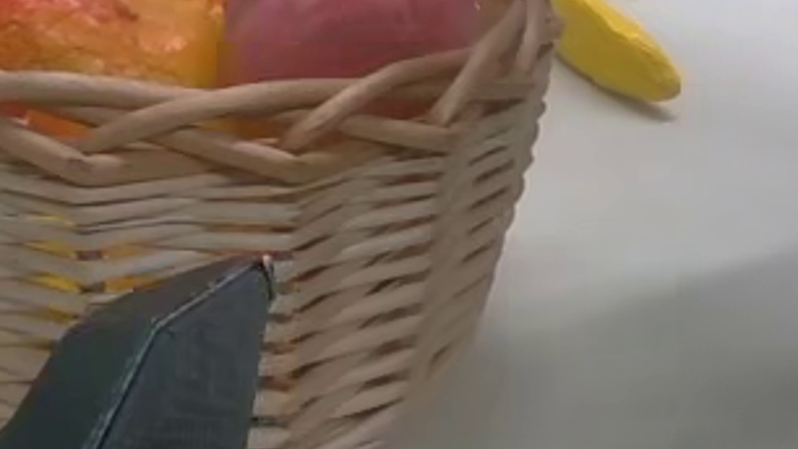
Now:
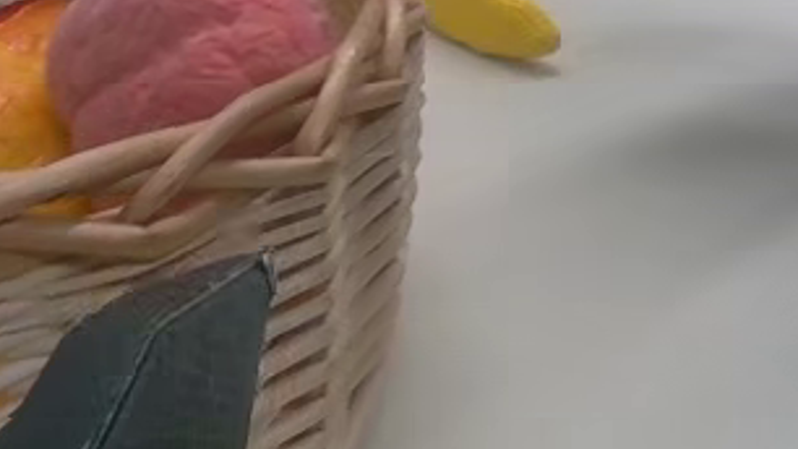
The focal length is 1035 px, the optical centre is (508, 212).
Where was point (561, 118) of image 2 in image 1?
[669, 159]
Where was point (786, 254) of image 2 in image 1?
out of view
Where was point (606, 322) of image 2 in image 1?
[677, 348]
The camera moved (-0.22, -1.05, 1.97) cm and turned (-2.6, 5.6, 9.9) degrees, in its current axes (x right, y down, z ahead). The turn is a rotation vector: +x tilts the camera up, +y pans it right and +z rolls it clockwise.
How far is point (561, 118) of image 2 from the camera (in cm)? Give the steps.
Same point in image 1: (669, 159)
Lens distortion: small
With the camera's turn undone = (669, 159) rotated by (2.6, -5.6, -9.9) degrees = (552, 95)
Shift in y = 95 − 118 = -23 px
Pixels from centre = 95 − 212 = -117 px
Depth = (focal length × move down − pixels from centre × move ahead) ÷ shift = (1035 × (-1.05) − (-117) × 1.97) ÷ (-23) = (-1086.75 − (-230.49)) ÷ (-23) = -856.26 ÷ (-23) = 37.2 cm
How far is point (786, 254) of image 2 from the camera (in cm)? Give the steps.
Same point in image 1: out of view, so can't triangulate
Estimated depth ≈ 31.7 cm
